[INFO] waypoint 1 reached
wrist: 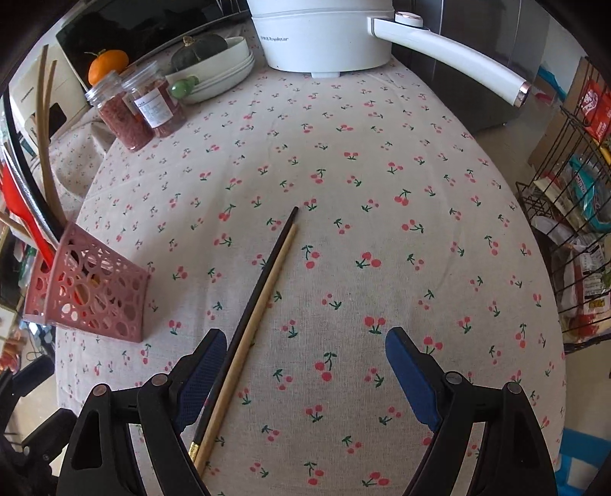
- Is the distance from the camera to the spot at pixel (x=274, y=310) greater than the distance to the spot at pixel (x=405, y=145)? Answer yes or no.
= no
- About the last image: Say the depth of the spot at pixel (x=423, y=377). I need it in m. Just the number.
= 0.072
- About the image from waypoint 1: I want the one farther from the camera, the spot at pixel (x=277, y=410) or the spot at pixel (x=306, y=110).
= spot at pixel (x=306, y=110)
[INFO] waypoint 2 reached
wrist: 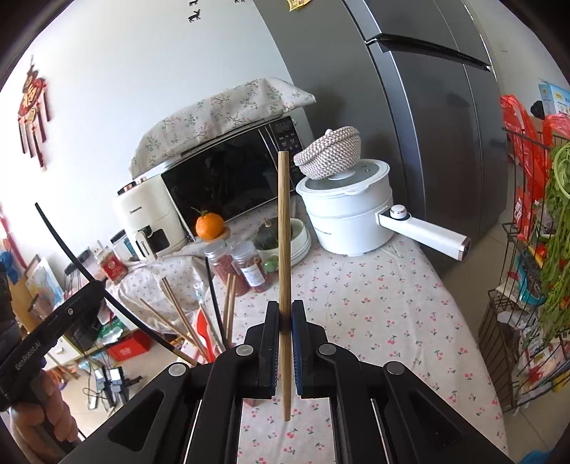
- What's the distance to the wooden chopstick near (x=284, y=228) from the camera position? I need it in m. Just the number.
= 0.116
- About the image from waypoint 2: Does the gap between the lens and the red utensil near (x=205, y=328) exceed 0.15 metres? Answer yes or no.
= yes
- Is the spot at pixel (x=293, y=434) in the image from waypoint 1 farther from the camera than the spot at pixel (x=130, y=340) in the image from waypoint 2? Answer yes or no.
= no
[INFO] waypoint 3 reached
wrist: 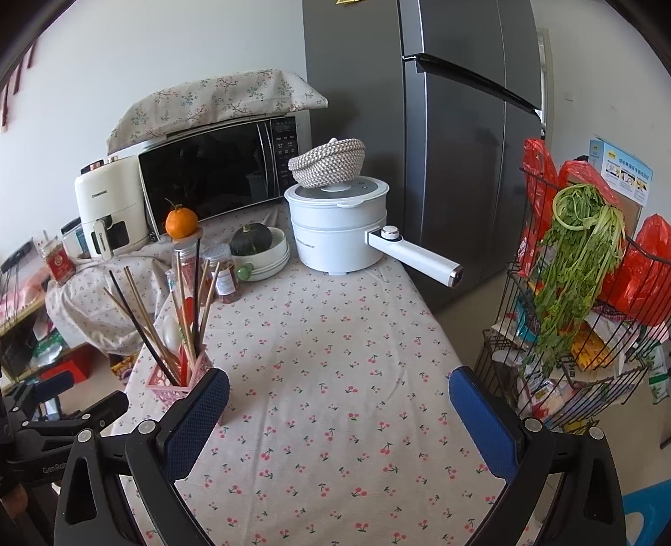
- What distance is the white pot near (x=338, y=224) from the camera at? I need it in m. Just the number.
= 0.520
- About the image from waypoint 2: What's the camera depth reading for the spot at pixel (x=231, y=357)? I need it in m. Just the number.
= 0.074
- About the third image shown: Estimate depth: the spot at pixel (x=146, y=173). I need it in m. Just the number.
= 0.515
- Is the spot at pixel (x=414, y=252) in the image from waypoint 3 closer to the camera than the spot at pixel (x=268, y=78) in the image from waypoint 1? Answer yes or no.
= no
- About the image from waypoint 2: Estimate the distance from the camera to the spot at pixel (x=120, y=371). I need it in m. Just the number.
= 0.741
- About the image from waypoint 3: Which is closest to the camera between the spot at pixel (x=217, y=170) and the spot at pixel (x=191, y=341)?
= spot at pixel (x=191, y=341)
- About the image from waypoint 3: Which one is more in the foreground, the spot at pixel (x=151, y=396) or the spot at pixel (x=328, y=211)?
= spot at pixel (x=151, y=396)
